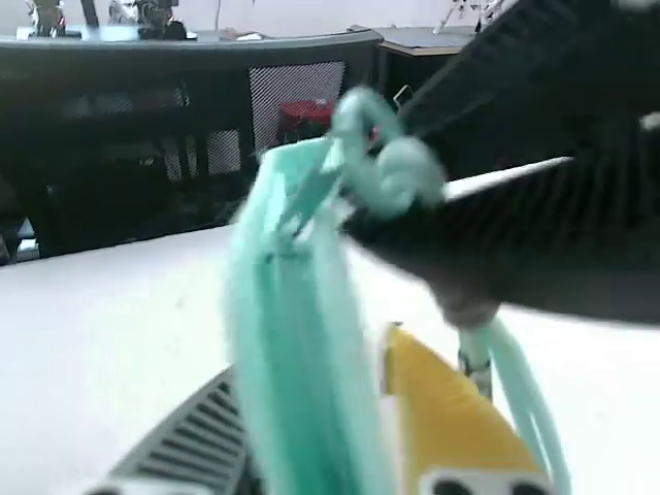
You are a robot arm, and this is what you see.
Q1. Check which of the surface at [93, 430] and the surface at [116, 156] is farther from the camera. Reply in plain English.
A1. I think the surface at [116, 156].

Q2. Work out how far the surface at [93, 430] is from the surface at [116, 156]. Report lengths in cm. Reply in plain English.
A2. That's roughly 34.1 cm.

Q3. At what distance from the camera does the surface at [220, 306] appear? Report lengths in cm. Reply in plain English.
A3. Roughly 40.4 cm.

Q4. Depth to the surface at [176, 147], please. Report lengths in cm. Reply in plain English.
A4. Estimated at 55.9 cm.

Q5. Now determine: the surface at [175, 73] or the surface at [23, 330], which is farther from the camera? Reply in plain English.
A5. The surface at [175, 73], it's more distant.

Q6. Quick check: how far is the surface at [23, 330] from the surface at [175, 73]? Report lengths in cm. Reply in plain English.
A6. 27.8 cm or so.

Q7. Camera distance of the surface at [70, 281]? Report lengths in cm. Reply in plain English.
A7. I'd estimate 43.0 cm.

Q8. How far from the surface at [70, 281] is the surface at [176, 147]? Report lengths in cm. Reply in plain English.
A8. Somewhere around 20.5 cm.

